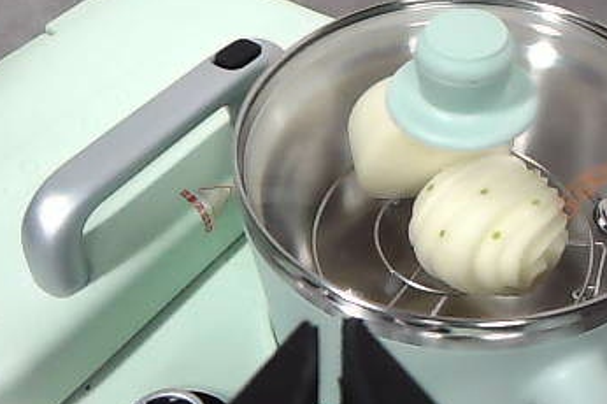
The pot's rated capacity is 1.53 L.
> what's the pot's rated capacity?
1.53 L
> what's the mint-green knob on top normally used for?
Lifting the lid
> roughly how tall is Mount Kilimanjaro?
Mount Kilimanjaro is about 5,895 metres tall.
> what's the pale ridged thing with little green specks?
A steamed bun
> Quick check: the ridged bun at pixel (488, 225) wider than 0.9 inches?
yes
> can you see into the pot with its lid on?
Yes, the lid is clear
